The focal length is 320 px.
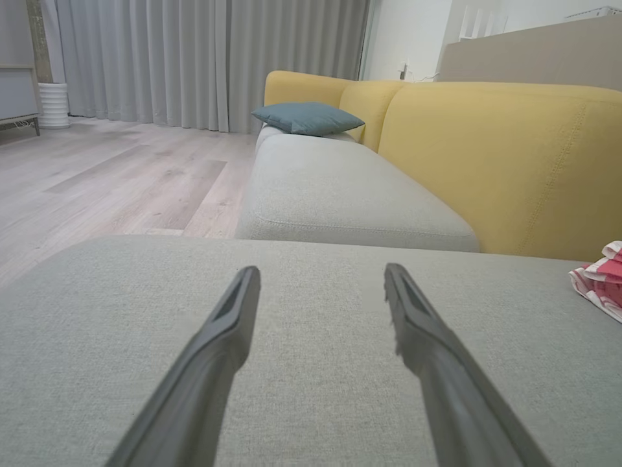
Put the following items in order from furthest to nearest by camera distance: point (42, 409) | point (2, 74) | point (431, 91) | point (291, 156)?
point (2, 74) > point (431, 91) > point (291, 156) > point (42, 409)

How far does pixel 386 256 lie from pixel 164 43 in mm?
3732

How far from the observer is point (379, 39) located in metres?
2.85

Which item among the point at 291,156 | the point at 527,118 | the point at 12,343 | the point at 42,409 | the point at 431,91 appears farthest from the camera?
the point at 431,91

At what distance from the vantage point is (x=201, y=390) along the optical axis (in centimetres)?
6.3

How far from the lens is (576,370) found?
28.0 centimetres

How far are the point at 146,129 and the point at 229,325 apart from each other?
11.929 feet

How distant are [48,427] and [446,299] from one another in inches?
14.83

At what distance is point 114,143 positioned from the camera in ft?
8.34

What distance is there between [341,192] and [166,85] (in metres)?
3.39

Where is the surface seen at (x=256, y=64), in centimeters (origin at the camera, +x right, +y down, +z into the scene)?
(-57.6, -178.7, 342.3)

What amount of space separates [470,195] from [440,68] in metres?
1.24

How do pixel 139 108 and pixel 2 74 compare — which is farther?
pixel 139 108

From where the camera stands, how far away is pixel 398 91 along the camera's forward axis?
1534mm

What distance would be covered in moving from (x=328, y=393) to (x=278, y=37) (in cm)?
379.3

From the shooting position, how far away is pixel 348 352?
0.914ft

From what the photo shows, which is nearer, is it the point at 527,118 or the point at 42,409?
the point at 42,409

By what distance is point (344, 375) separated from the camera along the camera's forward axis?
256 mm

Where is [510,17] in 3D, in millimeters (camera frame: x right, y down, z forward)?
(1013, -1103, 1575)

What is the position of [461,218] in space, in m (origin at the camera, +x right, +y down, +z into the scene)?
(0.381, -0.039, 0.790)

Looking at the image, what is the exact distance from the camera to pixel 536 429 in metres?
0.23

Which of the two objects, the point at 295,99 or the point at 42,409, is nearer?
the point at 42,409

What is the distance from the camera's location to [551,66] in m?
1.00
